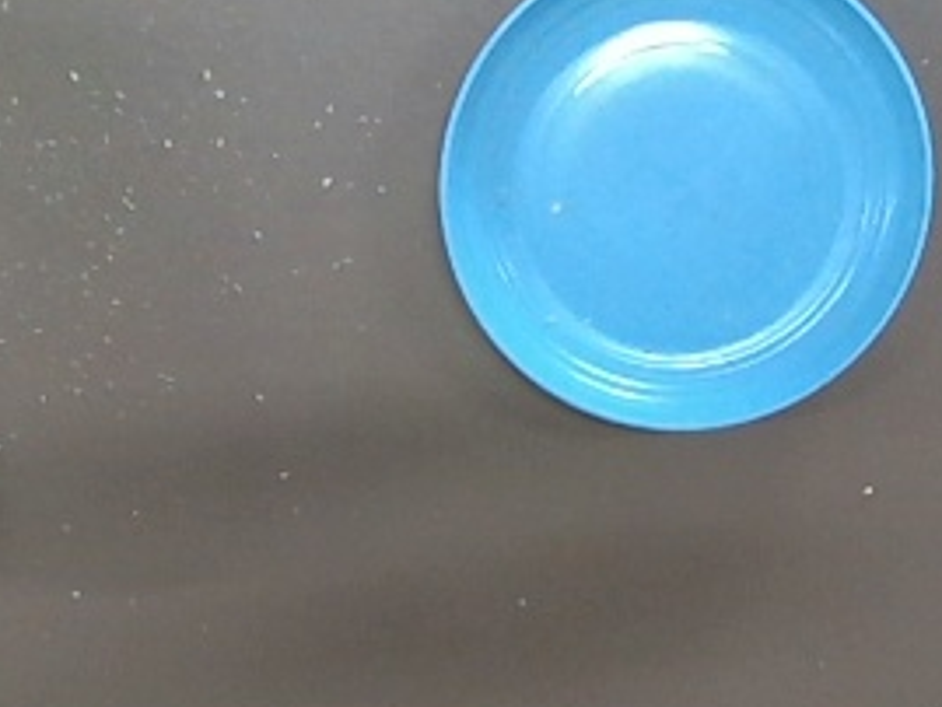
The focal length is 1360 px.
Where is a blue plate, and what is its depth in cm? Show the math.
Position in the image: (684, 173)
Edge pixels: (510, 359), (862, 8)
Apparent size = sqrt((862 - 510)^2 + (359 - 8)^2) = 497 px
Actual size ≈ 19.6 cm
Depth = focal length * actual size / apparent size = 1360 * 19.6 / 497 = 53.6 cm
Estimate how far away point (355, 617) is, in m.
0.604
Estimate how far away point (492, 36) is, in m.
0.553
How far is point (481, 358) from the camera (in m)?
0.581
